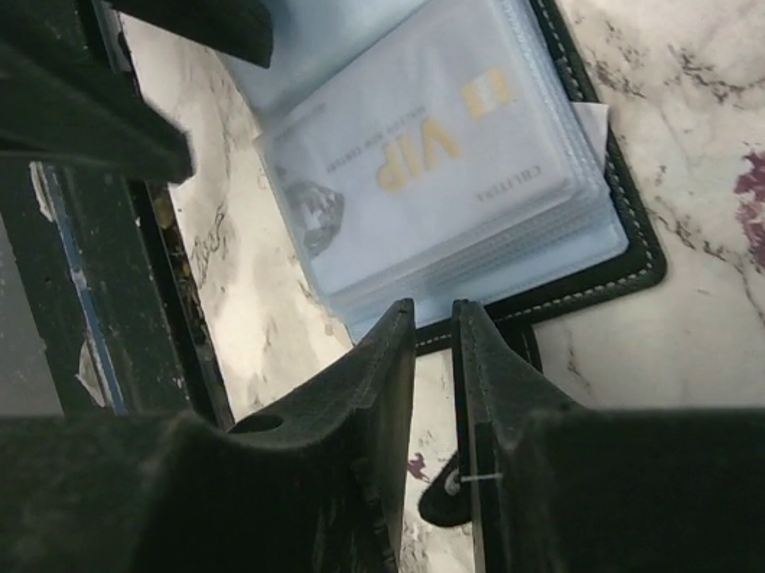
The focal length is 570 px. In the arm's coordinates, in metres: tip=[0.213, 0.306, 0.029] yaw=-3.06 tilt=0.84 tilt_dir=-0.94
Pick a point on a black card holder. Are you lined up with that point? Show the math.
Black card holder: at (635, 270)
Going straight down, the gripper lands at: (455, 304)
Error right in the image ≈ 0.047 m
Error up in the image ≈ 0.014 m
Image right, in the arm's axes = (cos(yaw), sin(yaw)) = (cos(-3.06), sin(-3.06)) = (-0.997, -0.082)
Image up, in the arm's axes = (-sin(yaw), cos(yaw)) = (0.082, -0.997)
Move = error right · image right + error up · image up = 0.047 · (-0.997, -0.082) + 0.014 · (0.082, -0.997) = (-0.046, -0.018) m
Target = tip + move = (0.213, 0.306) + (-0.046, -0.018) = (0.167, 0.288) m
Distance to move = √((-0.046)² + (-0.018)²) = 0.049 m
Lined up (within 0.02 m)? 0.049 ≥ 0.02, so no
